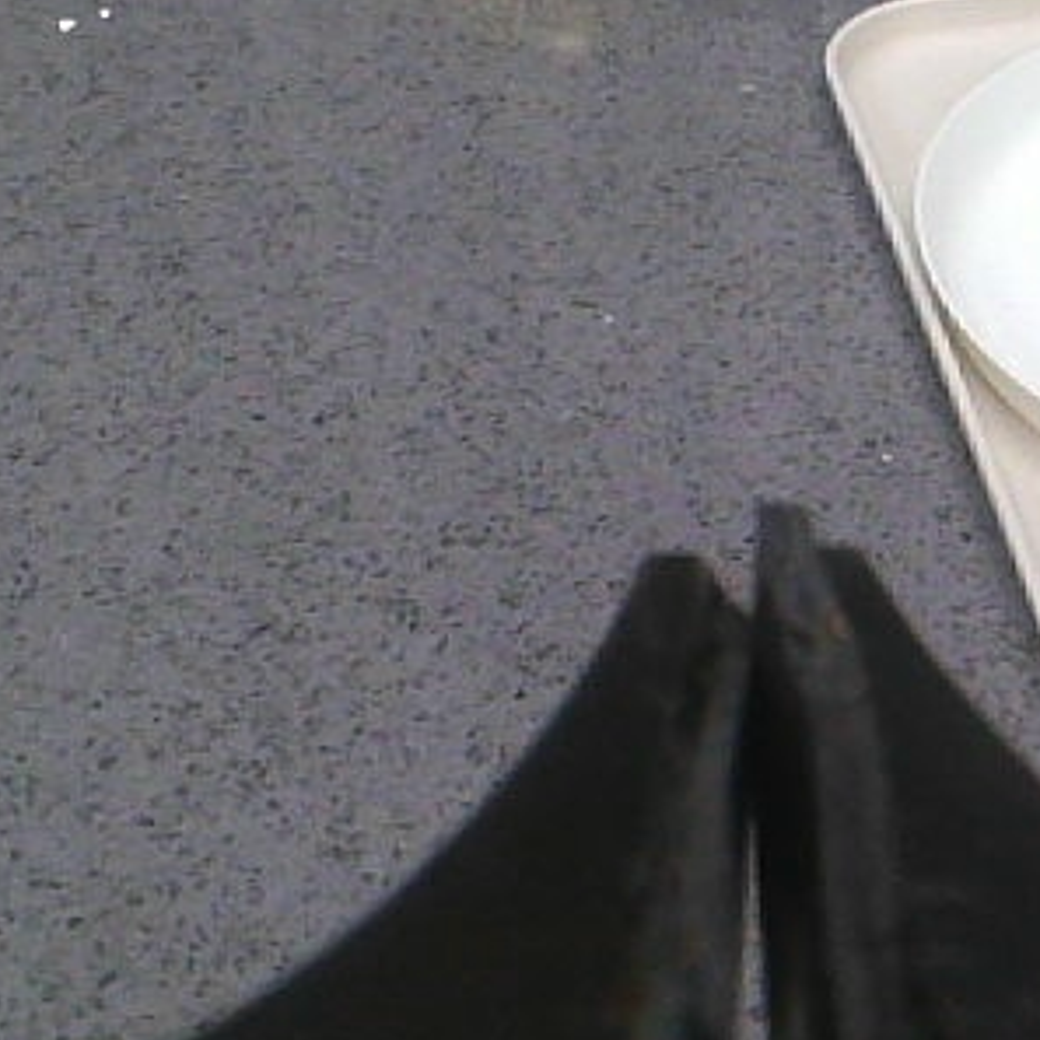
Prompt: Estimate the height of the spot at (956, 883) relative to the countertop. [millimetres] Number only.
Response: 197

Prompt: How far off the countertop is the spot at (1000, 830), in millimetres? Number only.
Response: 194

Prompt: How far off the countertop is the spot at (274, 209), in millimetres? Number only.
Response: 0

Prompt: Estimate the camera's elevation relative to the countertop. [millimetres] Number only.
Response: 267

